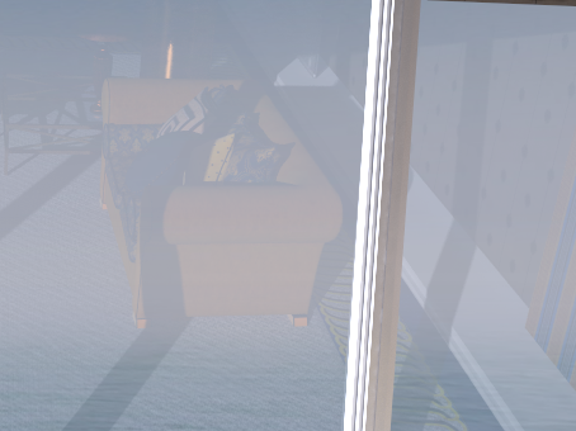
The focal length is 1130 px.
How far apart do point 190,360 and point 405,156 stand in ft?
73.6

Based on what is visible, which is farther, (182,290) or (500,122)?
(500,122)

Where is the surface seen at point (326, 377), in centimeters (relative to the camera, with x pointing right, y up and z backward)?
(89, -380, -2706)

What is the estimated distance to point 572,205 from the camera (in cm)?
2799

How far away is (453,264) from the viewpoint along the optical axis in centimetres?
2753

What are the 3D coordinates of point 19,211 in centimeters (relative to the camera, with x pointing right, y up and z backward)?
(-599, 9, -2477)

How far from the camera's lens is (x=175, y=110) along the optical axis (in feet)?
85.9

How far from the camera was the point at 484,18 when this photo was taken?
28041 mm

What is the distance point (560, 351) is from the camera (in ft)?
91.6

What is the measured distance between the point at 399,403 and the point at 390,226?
78.1ft

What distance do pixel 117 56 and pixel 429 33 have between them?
7.70 metres

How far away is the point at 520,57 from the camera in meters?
28.1

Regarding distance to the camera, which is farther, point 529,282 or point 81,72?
point 529,282

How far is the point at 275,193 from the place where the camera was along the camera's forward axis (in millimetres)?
26743

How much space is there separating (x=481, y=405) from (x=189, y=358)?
7.12m

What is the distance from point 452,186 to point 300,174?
12.2 ft

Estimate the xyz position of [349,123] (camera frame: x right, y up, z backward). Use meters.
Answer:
(1.47, 2.23, -27.34)

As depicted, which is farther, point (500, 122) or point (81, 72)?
point (500, 122)

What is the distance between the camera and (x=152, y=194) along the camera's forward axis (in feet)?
84.7

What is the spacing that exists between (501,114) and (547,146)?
1.34 metres

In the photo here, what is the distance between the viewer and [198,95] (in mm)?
26406
